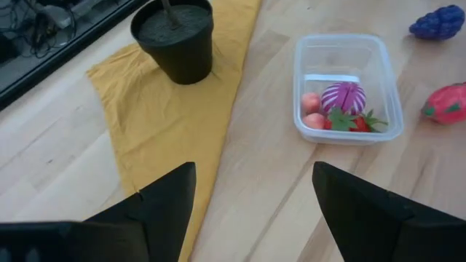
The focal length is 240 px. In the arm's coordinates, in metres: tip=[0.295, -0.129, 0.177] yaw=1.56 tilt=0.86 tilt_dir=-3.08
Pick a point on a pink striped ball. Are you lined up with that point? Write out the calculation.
Pink striped ball: pixel (344, 94)
Where the gripper would land if lowered straight down: (256, 228)
Error right in the picture ≈ 0.117 m
Error up in the picture ≈ 0.151 m
Picture right, in the arm's axes = (cos(yaw), sin(yaw)) = (cos(1.56), sin(1.56)) = (0.011, 1.000)
Picture up, in the arm's axes = (-sin(yaw), cos(yaw)) = (-1.000, 0.011)
Move = error right · picture right + error up · picture up = 0.117 · (0.011, 1.000) + 0.151 · (-1.000, 0.011) = (-0.150, 0.119) m
Goal = tip + move = (0.295, -0.129) + (-0.150, 0.119) = (0.145, -0.010) m
Distance to move = √((-0.150)² + 0.119²) = 0.191 m
Lined up (within 0.02 m)? 0.191 ≥ 0.02, so no
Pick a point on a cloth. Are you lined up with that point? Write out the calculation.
Cloth: pixel (167, 116)
Where the gripper would land if lowered straight down: (256, 228)
Error right in the picture ≈ -0.130 m
Error up in the picture ≈ 0.163 m
Picture right, in the arm's axes = (cos(yaw), sin(yaw)) = (cos(1.56), sin(1.56)) = (0.011, 1.000)
Picture up, in the arm's axes = (-sin(yaw), cos(yaw)) = (-1.000, 0.011)
Move = error right · picture right + error up · picture up = -0.130 · (0.011, 1.000) + 0.163 · (-1.000, 0.011) = (-0.164, -0.128) m
Goal = tip + move = (0.295, -0.129) + (-0.164, -0.128) = (0.131, -0.257) m
Distance to move = √((-0.164)² + (-0.128)²) = 0.208 m
Lined up (within 0.02 m)? 0.208 ≥ 0.02, so no
